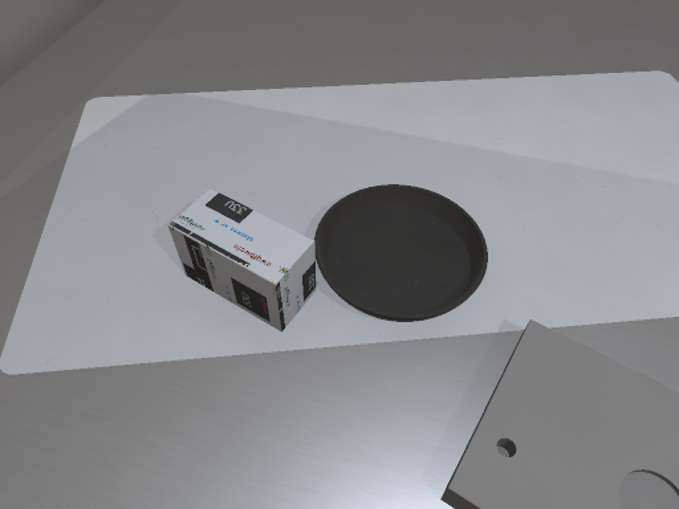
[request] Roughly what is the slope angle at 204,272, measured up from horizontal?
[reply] 90 degrees
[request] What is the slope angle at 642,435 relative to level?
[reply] 0 degrees
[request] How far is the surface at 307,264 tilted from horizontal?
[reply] 90 degrees
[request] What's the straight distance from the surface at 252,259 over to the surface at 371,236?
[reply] 0.13 m
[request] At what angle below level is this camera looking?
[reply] 51 degrees
